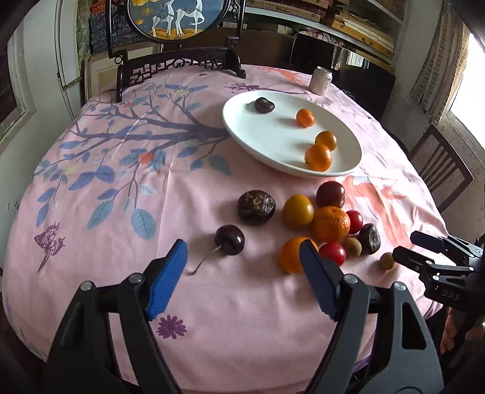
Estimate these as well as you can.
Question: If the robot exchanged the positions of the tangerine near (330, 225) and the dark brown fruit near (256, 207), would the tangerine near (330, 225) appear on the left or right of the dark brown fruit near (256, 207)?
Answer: left

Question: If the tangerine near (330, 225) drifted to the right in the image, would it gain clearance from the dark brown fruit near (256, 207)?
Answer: yes

